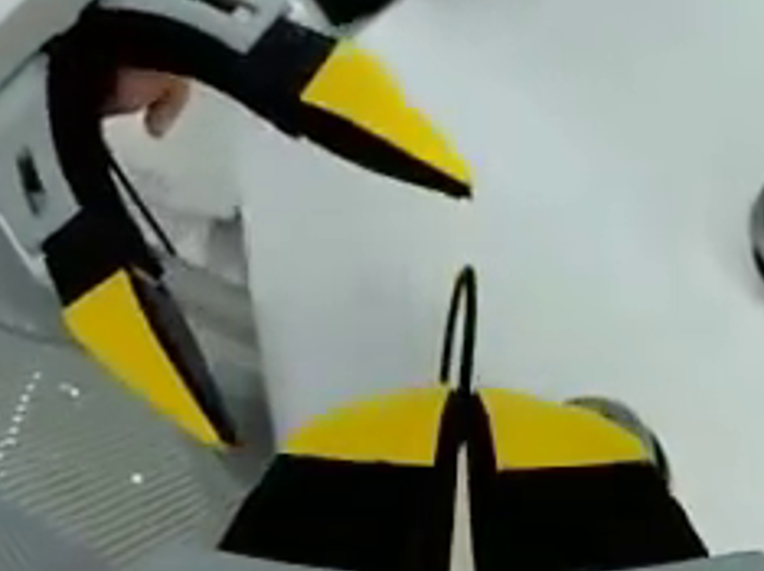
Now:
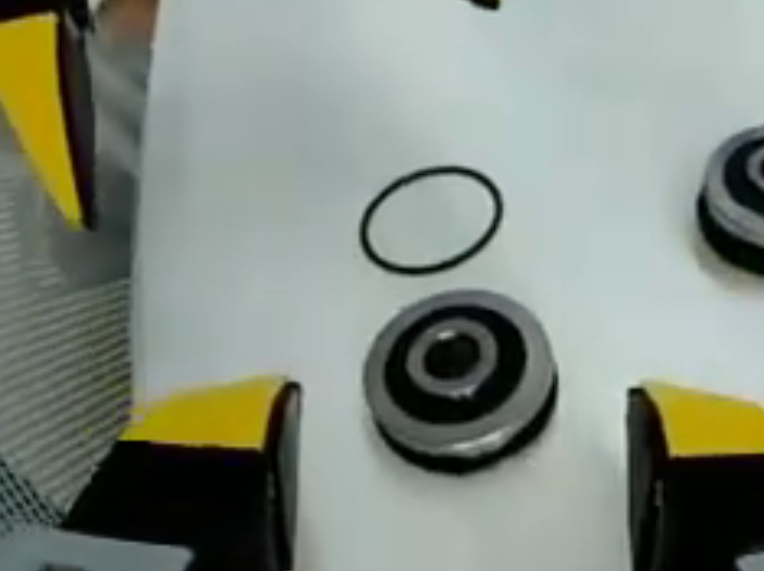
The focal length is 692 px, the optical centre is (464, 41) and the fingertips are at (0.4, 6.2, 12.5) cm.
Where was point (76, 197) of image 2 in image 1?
[208, 422]
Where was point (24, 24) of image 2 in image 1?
[102, 291]
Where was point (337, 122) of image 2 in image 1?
[412, 278]
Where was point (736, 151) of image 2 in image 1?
out of view
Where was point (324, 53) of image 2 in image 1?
[380, 230]
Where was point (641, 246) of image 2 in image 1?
[708, 303]
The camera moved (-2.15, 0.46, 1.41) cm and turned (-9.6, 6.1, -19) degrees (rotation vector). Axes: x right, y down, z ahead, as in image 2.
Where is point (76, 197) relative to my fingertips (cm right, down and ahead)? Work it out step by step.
Same point in image 1: (208, 422)
Lens distortion: too large to triangulate
Depth ≈ 13.3 cm
Right of the camera ≈ -8.6 cm
Down from the camera ≈ 3.4 cm
Offset = (right, down, depth) − fingertips = (-8.6, 3.4, 13.3) − (0.4, 6.2, 12.5) = (-9.0, -2.8, 0.8) cm
Would closing now pinch that exact spot? no
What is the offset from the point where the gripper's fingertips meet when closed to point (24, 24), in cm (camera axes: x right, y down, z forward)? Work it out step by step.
Same point in image 1: (102, 291)
Lens distortion: too large to triangulate
Depth ≈ 13.5 cm
Right of the camera ≈ -10.0 cm
Down from the camera ≈ -0.4 cm
Offset = (right, down, depth) − fingertips = (-10.0, -0.4, 13.5) − (0.4, 6.2, 12.5) = (-10.4, -6.6, 1.0) cm
Would closing now pinch that exact spot? no
